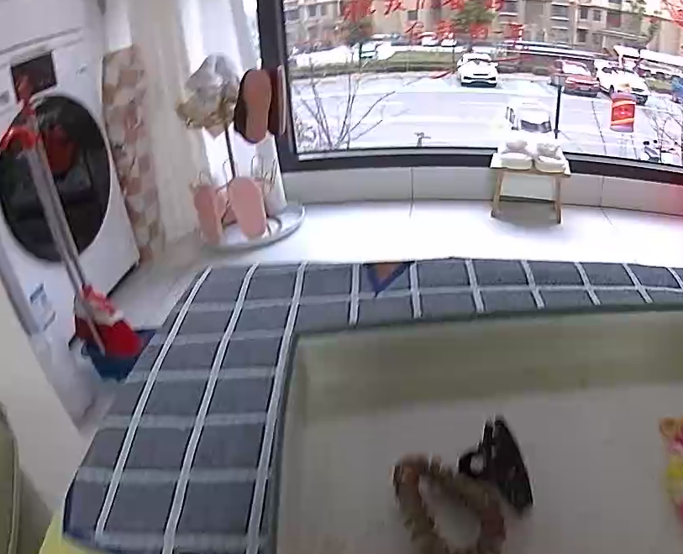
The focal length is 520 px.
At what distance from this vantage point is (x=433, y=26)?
1754mm

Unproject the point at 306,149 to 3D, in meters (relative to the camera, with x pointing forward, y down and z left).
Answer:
(2.073, -0.521, 0.153)

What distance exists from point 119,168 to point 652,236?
1.861 meters

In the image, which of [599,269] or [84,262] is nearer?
[599,269]

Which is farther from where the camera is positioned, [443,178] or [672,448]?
[443,178]

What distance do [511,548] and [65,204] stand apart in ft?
5.060

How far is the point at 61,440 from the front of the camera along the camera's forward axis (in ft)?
3.147

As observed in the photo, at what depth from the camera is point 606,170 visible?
1786 mm

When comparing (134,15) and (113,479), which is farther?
(134,15)

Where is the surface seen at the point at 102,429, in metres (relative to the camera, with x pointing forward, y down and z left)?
(0.282, 0.082, 0.148)

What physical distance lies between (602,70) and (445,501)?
1962 mm

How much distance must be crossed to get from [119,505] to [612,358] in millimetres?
289

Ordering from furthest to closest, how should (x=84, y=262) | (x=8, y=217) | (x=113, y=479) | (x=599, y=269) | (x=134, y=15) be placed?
1. (x=134, y=15)
2. (x=84, y=262)
3. (x=8, y=217)
4. (x=599, y=269)
5. (x=113, y=479)

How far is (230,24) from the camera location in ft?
5.524

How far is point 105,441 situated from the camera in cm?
27.4

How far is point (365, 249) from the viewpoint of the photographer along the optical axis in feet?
5.456

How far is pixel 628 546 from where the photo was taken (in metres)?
0.172

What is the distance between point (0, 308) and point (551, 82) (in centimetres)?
185.4

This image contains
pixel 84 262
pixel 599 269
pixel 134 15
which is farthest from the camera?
pixel 134 15

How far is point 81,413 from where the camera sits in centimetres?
113.4

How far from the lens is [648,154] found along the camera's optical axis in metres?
1.784

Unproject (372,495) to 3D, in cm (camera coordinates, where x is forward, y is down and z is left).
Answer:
(21.9, 9.8, -1.3)

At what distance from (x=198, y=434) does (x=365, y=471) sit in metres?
0.100
